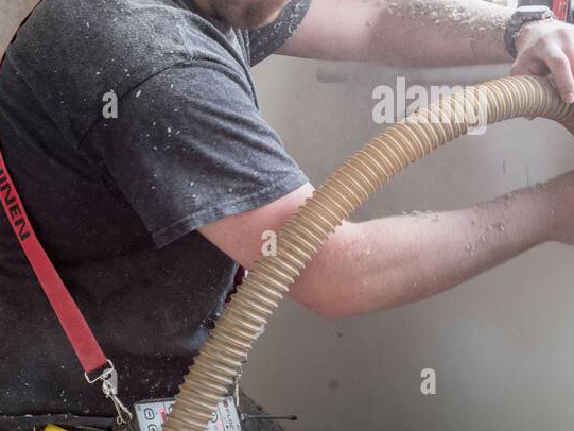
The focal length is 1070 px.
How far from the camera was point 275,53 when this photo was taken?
1.72 metres

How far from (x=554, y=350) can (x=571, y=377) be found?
47mm

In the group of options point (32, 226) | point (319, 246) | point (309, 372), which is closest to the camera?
point (319, 246)

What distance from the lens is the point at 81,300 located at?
1.32 m

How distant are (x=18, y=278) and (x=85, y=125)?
0.80ft

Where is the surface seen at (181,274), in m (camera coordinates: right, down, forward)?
(-0.13, 0.07, 1.35)

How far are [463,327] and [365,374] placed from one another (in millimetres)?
261

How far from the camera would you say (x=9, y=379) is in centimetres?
133

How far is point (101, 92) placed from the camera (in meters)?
1.17

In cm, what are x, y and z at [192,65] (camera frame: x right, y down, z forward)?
(-10, -16, 116)

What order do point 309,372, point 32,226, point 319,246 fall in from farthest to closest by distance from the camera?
point 309,372, point 32,226, point 319,246

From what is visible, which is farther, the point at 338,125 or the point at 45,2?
the point at 338,125

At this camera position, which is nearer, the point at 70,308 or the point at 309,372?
the point at 70,308

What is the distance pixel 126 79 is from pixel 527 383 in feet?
2.70

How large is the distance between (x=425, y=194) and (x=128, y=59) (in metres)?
0.73

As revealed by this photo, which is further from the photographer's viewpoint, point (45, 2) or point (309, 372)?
point (309, 372)

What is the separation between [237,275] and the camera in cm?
142

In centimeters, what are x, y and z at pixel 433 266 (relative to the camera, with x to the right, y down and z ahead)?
(17, 6, 127)

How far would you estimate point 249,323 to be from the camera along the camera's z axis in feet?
3.51

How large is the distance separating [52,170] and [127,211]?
0.32 feet

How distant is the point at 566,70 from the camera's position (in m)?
1.27

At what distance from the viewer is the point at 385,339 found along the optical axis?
6.11 feet

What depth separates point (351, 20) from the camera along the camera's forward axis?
164cm
